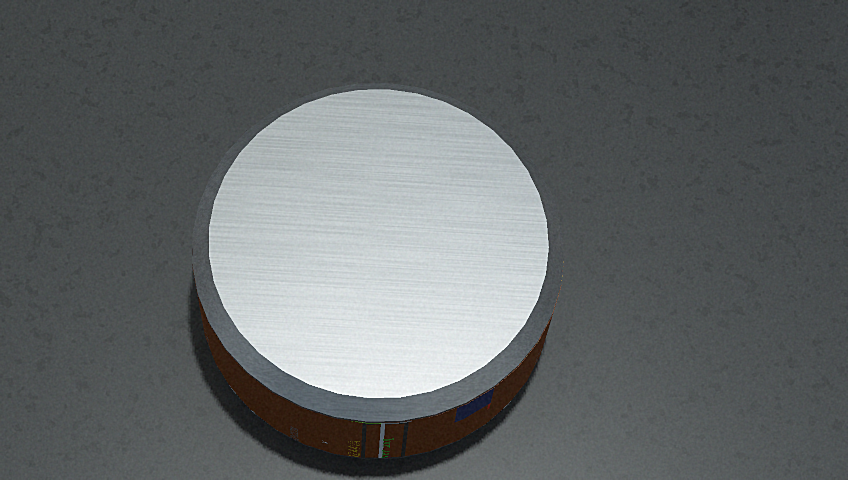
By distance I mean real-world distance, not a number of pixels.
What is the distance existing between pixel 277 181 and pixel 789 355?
0.132m

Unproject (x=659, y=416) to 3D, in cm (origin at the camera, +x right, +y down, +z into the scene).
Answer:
(5.6, 4.2, 41.5)

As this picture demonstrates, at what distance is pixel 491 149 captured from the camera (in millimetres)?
404

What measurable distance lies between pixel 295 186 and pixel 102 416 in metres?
0.072

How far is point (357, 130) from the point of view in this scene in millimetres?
404

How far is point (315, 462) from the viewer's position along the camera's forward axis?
40.7 cm

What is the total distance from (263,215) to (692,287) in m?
0.110

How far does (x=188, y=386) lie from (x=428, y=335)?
6.6cm

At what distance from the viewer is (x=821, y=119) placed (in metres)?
0.452

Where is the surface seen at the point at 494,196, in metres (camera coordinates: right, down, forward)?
(0.016, -0.010, 0.399)

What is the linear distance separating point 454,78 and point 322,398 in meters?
0.110

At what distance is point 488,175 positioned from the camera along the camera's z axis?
0.401 m

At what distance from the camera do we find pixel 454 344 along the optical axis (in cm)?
38.3

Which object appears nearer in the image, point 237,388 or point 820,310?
point 237,388

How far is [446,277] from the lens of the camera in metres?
0.390

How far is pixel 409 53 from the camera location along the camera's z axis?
1.490ft

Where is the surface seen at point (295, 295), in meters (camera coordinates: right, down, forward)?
(-0.029, 0.012, 0.386)

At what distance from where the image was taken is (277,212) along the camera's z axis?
394 mm
